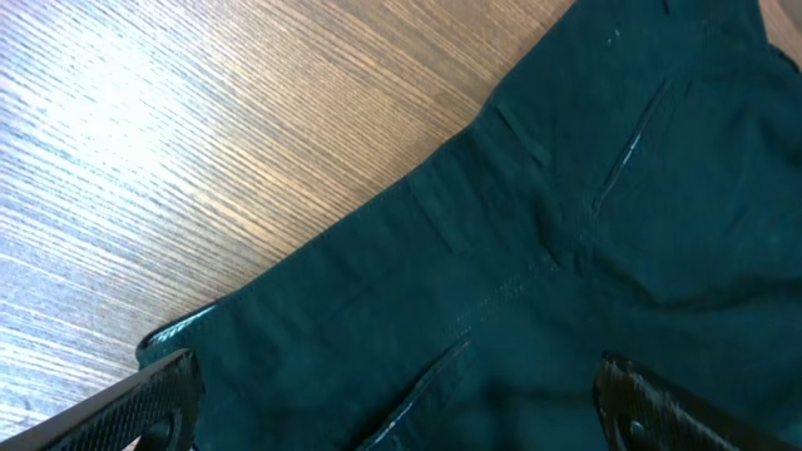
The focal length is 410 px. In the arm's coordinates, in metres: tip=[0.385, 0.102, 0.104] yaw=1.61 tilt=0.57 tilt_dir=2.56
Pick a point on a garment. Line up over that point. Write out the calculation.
Garment: at (585, 233)
Spot straight below the gripper: (319, 293)
Error right in the image ≈ 0.164 m
Error up in the image ≈ 0.030 m
Image right, in the arm's axes = (cos(yaw), sin(yaw)) = (cos(1.61), sin(1.61)) = (-0.039, 0.999)
Image up, in the arm's axes = (-sin(yaw), cos(yaw)) = (-0.999, -0.039)
Move = error right * image right + error up * image up = 0.164 * (-0.039, 0.999) + 0.030 * (-0.999, -0.039) = (-0.036, 0.163) m
New position = tip + move = (0.385, 0.102) + (-0.036, 0.163) = (0.349, 0.265) m
Length of the move = sqrt((-0.036)^2 + 0.163^2) = 0.167 m
Lined up already (within 0.02 m)? 0.167 >= 0.02, so no
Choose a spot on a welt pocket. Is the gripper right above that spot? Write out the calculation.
Welt pocket: at (405, 431)
Spot straight below the gripper: (319, 293)
Error right in the image ≈ 0.045 m
Error up in the image ≈ -0.077 m
Image right, in the arm's axes = (cos(yaw), sin(yaw)) = (cos(1.61), sin(1.61)) = (-0.039, 0.999)
Image up, in the arm's axes = (-sin(yaw), cos(yaw)) = (-0.999, -0.039)
Move = error right * image right + error up * image up = 0.045 * (-0.039, 0.999) + (-0.077) * (-0.999, -0.039) = (0.075, 0.048) m
New position = tip + move = (0.385, 0.102) + (0.075, 0.048) = (0.460, 0.150) m
Length of the move = sqrt(0.075^2 + 0.048^2) = 0.089 m
Lined up (within 0.02 m)? 0.089 >= 0.02, so no
